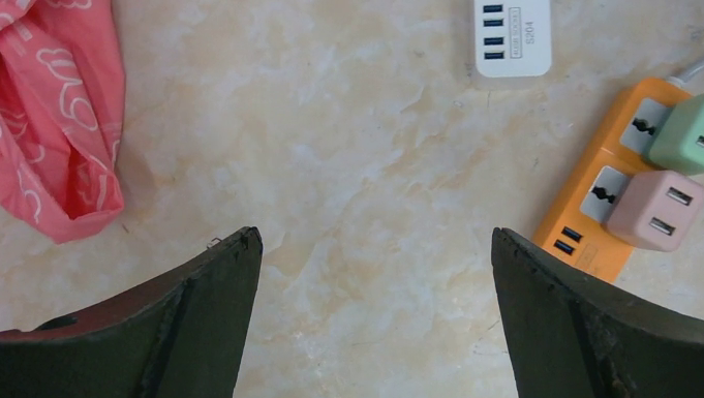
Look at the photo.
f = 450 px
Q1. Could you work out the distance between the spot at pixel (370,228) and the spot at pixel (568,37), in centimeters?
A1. Roughly 19.5 centimeters in a straight line.

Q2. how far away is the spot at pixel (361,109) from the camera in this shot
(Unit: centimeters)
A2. Depth: 32.7 centimeters.

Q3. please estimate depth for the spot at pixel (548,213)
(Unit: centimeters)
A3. It's 29.0 centimeters away.

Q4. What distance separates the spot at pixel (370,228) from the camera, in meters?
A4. It's about 0.326 meters away.

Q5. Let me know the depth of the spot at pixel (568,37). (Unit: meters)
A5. Somewhere near 0.302 meters.

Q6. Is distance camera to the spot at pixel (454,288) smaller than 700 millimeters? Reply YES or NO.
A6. YES

